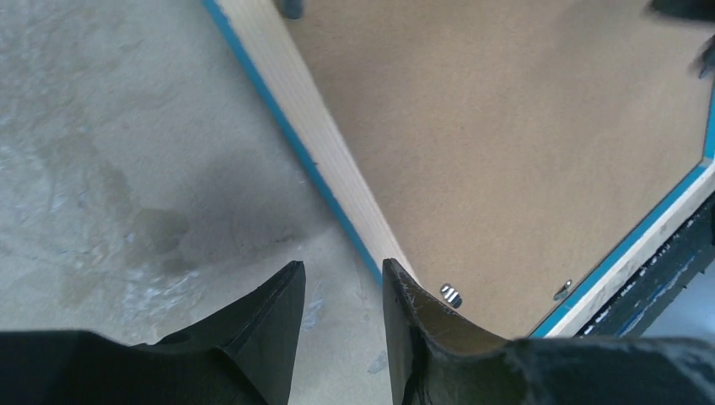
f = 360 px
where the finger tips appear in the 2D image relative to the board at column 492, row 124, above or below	Below
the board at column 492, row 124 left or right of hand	Right
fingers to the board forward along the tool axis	0.07 m
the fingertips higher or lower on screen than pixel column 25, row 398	Higher
